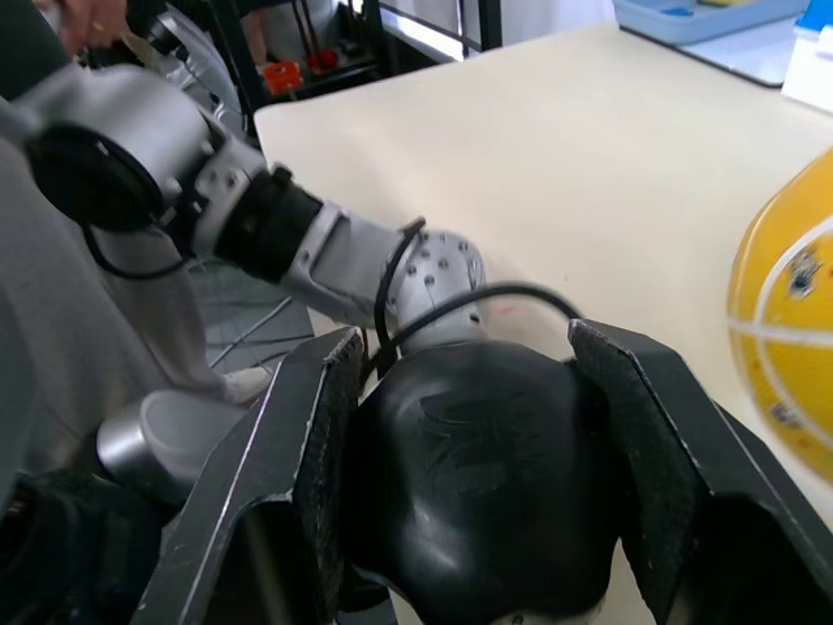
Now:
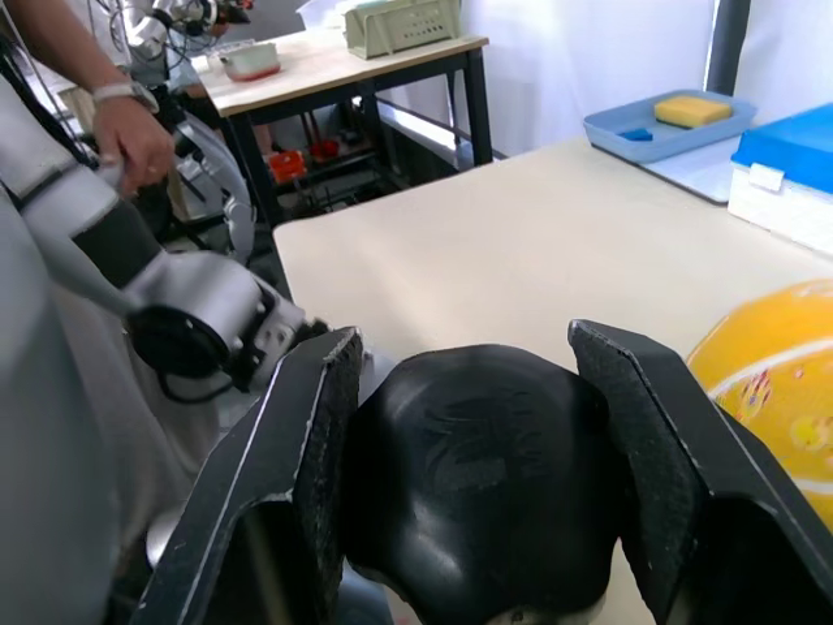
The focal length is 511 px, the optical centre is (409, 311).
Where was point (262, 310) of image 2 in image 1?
[209, 151]
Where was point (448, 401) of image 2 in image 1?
on the gripper
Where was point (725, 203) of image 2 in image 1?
[779, 86]
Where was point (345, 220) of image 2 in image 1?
[335, 103]
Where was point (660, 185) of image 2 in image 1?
[701, 68]
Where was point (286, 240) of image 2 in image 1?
[268, 123]
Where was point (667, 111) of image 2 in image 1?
out of view
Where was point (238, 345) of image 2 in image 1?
[175, 189]
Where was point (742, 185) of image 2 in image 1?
[806, 57]
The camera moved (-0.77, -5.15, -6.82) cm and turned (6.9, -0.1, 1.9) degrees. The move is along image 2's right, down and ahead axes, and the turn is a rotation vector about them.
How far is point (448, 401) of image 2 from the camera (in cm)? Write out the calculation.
Match in image 1: it moves with the camera, so can't triangulate
Depth by eye ≈ 7.6 cm
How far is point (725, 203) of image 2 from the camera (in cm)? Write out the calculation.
Match in image 1: (779, 86)
Lens distortion: too large to triangulate
Depth by eye ≈ 61.5 cm
